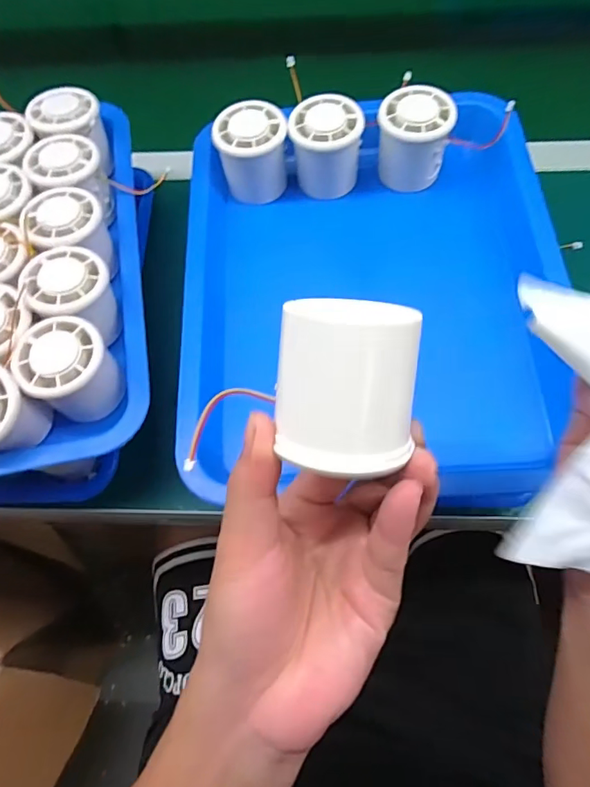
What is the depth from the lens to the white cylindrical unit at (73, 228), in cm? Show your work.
Edge pixels: (23, 231), (109, 232)
True size across the view: about 6.5 cm
Size in the image = sqrt((109 - 23)^2 + (232 - 231)^2) = 86 px
Focal length: about 490 px
Depth = focal length * true size / size in the image = 490 * 6.5 / 86 = 37.0 cm
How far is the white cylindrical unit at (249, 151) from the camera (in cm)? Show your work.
Edge pixels: (249, 100), (249, 204)
True size across the view: about 8.4 cm
Size in the image = 204 - 100 = 104 px
Depth = focal length * true size / size in the image = 490 * 8.4 / 104 = 39.6 cm
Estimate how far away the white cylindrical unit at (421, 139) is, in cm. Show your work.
Edge pixels: (417, 84), (417, 192)
True size across the view: about 8.6 cm
Size in the image = 192 - 84 = 108 px
Depth = focal length * true size / size in the image = 490 * 8.6 / 108 = 39.0 cm
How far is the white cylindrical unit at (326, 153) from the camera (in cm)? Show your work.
Edge pixels: (326, 94), (326, 199)
True size across the view: about 8.5 cm
Size in the image = 199 - 94 = 105 px
Depth = focal length * true size / size in the image = 490 * 8.5 / 105 = 39.7 cm
